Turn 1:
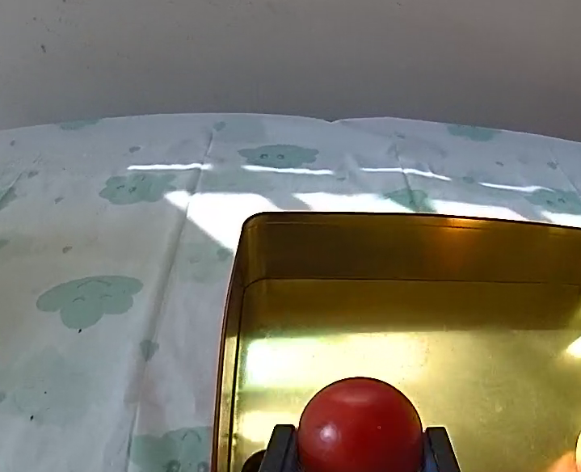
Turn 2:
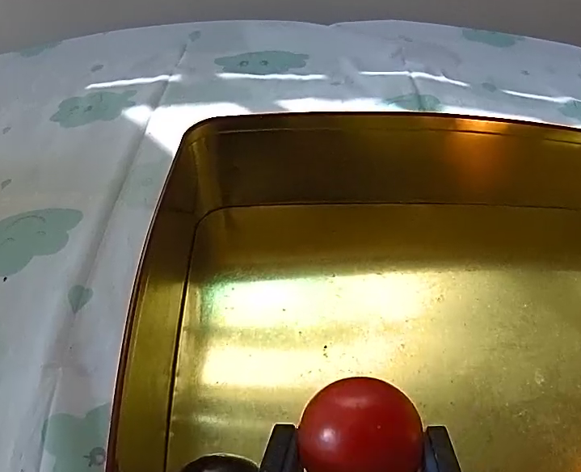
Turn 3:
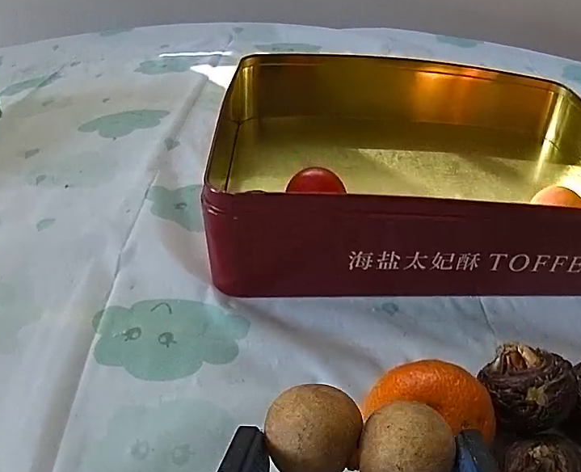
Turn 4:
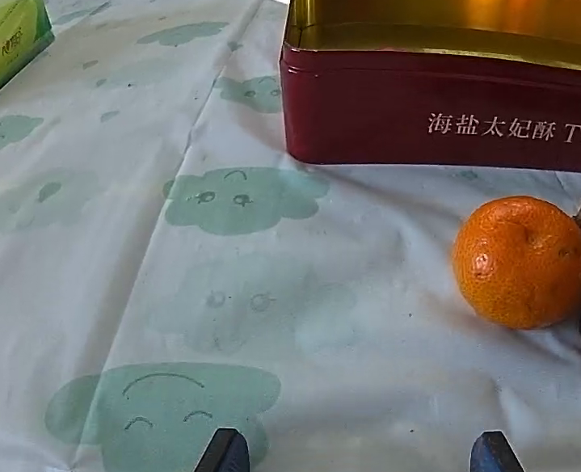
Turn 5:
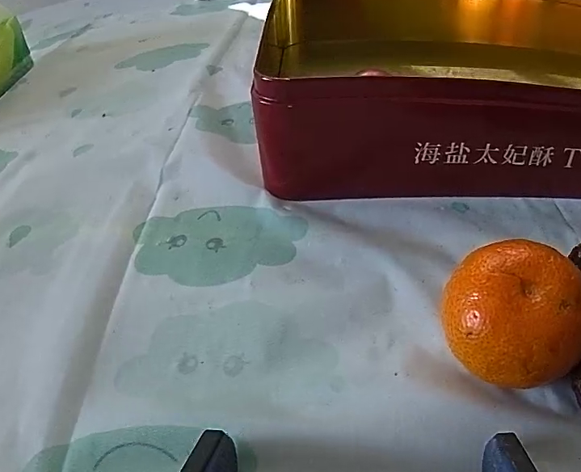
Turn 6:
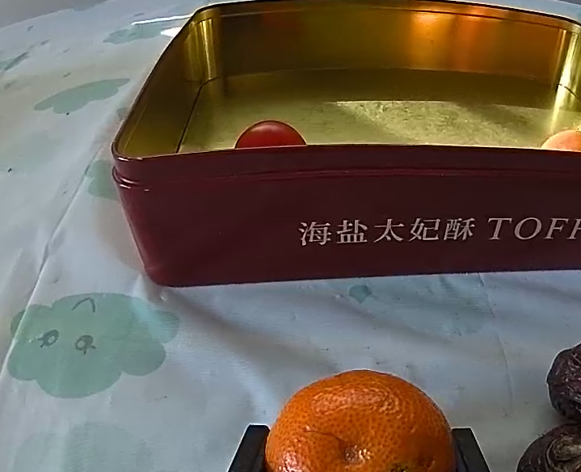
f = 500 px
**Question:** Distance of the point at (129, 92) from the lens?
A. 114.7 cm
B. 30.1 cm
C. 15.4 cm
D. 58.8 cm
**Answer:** B

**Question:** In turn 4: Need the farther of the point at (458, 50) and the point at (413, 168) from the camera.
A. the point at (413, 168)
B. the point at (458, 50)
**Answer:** B

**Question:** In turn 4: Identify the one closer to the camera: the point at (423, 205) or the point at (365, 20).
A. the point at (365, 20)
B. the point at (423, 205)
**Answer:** B

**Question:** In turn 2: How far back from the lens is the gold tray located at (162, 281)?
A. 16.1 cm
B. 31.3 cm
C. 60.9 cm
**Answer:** A

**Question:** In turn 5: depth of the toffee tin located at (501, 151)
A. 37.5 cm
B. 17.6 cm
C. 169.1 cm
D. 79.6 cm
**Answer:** B

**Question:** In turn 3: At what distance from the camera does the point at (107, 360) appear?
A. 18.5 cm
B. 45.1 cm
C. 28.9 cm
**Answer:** A

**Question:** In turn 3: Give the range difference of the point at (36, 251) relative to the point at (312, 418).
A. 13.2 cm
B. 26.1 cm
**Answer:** A

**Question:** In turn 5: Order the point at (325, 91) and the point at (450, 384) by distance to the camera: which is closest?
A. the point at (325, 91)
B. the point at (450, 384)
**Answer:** B

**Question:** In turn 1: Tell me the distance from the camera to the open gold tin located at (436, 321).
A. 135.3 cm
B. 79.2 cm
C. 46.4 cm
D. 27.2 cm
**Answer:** D

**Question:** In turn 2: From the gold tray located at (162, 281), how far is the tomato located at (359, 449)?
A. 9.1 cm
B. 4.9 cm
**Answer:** A

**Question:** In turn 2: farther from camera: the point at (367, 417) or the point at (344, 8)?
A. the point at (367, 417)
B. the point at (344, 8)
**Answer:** B

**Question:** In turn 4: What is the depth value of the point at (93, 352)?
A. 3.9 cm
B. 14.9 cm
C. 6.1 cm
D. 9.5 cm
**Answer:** B

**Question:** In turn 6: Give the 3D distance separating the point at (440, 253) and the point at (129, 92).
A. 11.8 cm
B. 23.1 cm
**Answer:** B

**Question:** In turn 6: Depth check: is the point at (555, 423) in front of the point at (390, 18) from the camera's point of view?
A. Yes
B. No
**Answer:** A

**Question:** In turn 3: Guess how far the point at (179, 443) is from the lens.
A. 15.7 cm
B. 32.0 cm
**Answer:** A

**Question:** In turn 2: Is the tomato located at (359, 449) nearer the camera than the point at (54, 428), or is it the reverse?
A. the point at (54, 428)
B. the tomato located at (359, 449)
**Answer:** B

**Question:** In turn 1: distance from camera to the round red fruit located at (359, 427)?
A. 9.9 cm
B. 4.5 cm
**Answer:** A

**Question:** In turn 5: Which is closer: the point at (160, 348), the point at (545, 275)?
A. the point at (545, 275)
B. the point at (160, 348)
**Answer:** A

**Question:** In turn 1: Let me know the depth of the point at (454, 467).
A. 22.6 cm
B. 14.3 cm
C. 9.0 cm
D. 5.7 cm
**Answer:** C

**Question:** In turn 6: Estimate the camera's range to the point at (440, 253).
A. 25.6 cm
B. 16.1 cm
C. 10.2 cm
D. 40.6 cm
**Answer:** B

